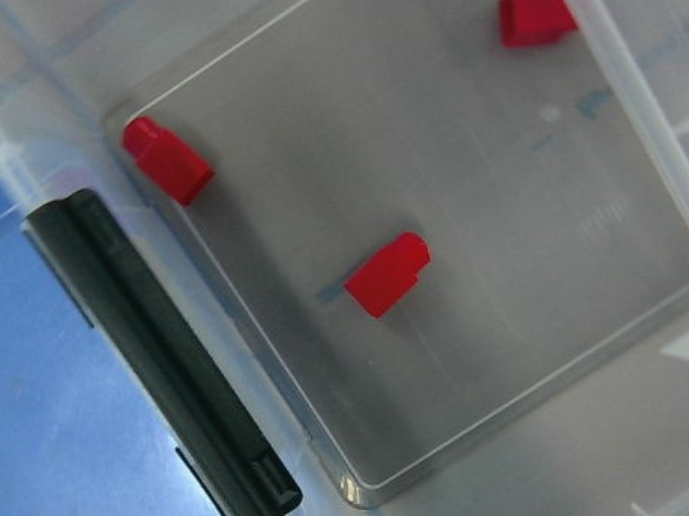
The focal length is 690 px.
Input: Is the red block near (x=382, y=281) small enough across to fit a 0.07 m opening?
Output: Yes.
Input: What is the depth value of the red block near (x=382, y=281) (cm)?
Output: 45.3 cm from the camera.
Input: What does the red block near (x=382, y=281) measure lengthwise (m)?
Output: I make the red block near (x=382, y=281) about 0.058 m.
